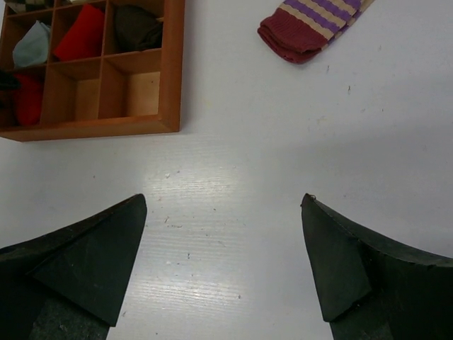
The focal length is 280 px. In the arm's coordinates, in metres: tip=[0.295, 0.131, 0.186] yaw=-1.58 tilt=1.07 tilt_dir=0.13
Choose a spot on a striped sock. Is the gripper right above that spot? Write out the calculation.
Striped sock: pixel (302, 26)
Spot straight below the gripper: (267, 211)
Error right in the picture ~ 0.050 m
Error up in the picture ~ 0.218 m
Picture right, in the arm's axes = (cos(yaw), sin(yaw)) = (cos(-1.58), sin(-1.58)) = (-0.009, -1.000)
Picture up, in the arm's axes = (-sin(yaw), cos(yaw)) = (1.000, -0.009)
Move = error right * picture right + error up * picture up = 0.050 * (-0.009, -1.000) + 0.218 * (1.000, -0.009) = (0.218, -0.052) m
New position = tip + move = (0.295, 0.131) + (0.218, -0.052) = (0.513, 0.079) m
Distance to move = sqrt(0.218**2 + (-0.052)**2) = 0.224 m
Lined up (within 0.02 m)? 0.224 >= 0.02, so no
